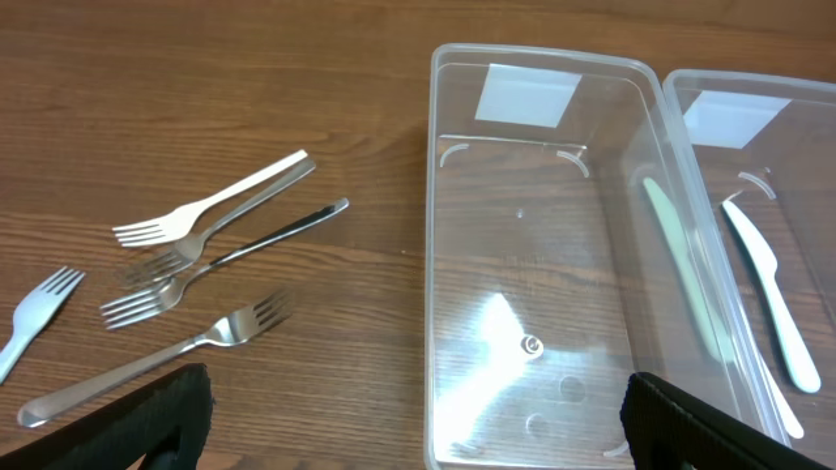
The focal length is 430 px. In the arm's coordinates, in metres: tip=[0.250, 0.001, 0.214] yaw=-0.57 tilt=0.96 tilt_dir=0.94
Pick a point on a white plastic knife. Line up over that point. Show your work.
White plastic knife: at (805, 377)
Going straight down, the gripper lands at: (388, 440)
Error right in the image ≈ 0.321 m
Error up in the image ≈ 0.046 m
Image right, in the arm's axes = (cos(yaw), sin(yaw)) = (cos(-0.57), sin(-0.57)) = (0.842, -0.540)
Image up, in the arm's axes = (-sin(yaw), cos(yaw)) = (0.540, 0.842)
Move = error right × image right + error up × image up = 0.321 × (0.842, -0.540) + 0.046 × (0.540, 0.842) = (0.295, -0.135) m
Target = tip + move = (0.250, 0.001) + (0.295, -0.135) = (0.545, -0.134) m
Distance to move = √(0.295² + (-0.135)²) = 0.324 m
Lined up before moving (within 0.02 m)? 0.324 ≥ 0.02, so no
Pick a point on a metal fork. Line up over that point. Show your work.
Metal fork: at (140, 306)
Going straight down, the gripper lands at: (388, 440)
Error right in the image ≈ -0.190 m
Error up in the image ≈ 0.089 m
Image right, in the arm's axes = (cos(yaw), sin(yaw)) = (cos(-0.57), sin(-0.57)) = (0.842, -0.540)
Image up, in the arm's axes = (-sin(yaw), cos(yaw)) = (0.540, 0.842)
Move = error right × image right + error up × image up = -0.190 × (0.842, -0.540) + 0.089 × (0.540, 0.842) = (-0.112, 0.178) m
Target = tip + move = (0.250, 0.001) + (-0.112, 0.178) = (0.138, 0.179) m
Distance to move = √((-0.112)² + 0.178²) = 0.210 m
Lined up before moving (within 0.02 m)? 0.210 ≥ 0.02, so no
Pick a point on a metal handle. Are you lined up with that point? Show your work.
Metal handle: at (306, 167)
Going straight down, the gripper lands at: (388, 440)
Error right in the image ≈ -0.084 m
Error up in the image ≈ 0.225 m
Image right, in the arm's axes = (cos(yaw), sin(yaw)) = (cos(-0.57), sin(-0.57)) = (0.842, -0.540)
Image up, in the arm's axes = (-sin(yaw), cos(yaw)) = (0.540, 0.842)
Move = error right × image right + error up × image up = -0.084 × (0.842, -0.540) + 0.225 × (0.540, 0.842) = (0.051, 0.235) m
Target = tip + move = (0.250, 0.001) + (0.051, 0.235) = (0.301, 0.236) m
Distance to move = √(0.051² + 0.235²) = 0.240 m
Lined up (within 0.02 m)? 0.240 ≥ 0.02, so no
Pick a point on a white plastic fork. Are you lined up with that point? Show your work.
White plastic fork: at (163, 229)
Going straight down, the gripper lands at: (388, 440)
Error right in the image ≈ -0.190 m
Error up in the image ≈ 0.154 m
Image right, in the arm's axes = (cos(yaw), sin(yaw)) = (cos(-0.57), sin(-0.57)) = (0.842, -0.540)
Image up, in the arm's axes = (-sin(yaw), cos(yaw)) = (0.540, 0.842)
Move = error right × image right + error up × image up = -0.190 × (0.842, -0.540) + 0.154 × (0.540, 0.842) = (-0.077, 0.232) m
Target = tip + move = (0.250, 0.001) + (-0.077, 0.232) = (0.173, 0.233) m
Distance to move = √((-0.077)² + 0.232²) = 0.244 m
Lined up (within 0.02 m)? 0.244 ≥ 0.02, so no
